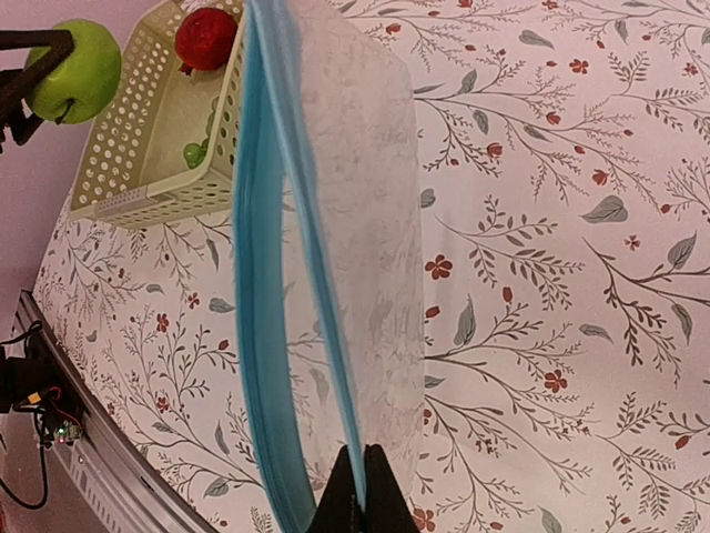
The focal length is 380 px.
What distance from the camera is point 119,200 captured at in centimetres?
26.2

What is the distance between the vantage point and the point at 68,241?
0.436 m

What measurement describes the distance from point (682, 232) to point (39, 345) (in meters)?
0.712

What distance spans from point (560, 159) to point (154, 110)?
45.0 cm

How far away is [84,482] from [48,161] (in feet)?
1.562

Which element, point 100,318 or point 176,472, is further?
point 100,318

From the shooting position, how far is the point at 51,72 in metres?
0.163

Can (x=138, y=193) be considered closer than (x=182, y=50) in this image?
Yes

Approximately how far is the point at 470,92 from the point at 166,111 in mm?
355

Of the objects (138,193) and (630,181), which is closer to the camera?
(630,181)

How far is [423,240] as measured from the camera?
252mm

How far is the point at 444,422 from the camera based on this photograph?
0.219m

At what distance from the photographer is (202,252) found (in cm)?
32.3

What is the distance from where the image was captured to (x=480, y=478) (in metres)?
0.201

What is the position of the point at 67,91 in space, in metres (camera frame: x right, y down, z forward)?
(-0.188, -0.113, 0.178)

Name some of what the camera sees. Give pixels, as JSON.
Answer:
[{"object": "clear zip-top bag", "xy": [355, 222]}, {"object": "blue zipper", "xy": [257, 333]}]

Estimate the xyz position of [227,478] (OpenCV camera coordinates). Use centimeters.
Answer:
(-10.4, 17.2, 26.2)

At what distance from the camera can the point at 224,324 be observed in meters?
0.295
